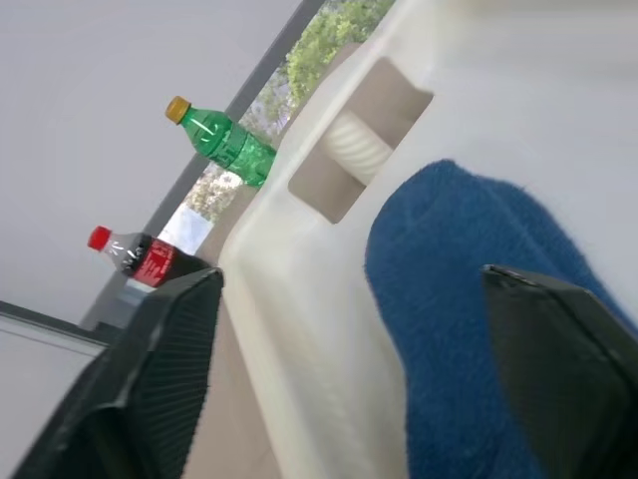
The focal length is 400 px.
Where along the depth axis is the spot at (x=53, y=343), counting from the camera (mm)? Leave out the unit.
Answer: 803
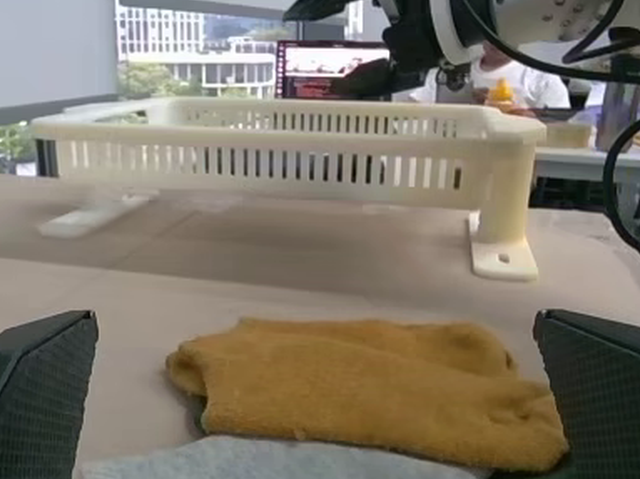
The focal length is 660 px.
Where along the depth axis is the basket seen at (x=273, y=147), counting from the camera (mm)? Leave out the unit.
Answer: 444
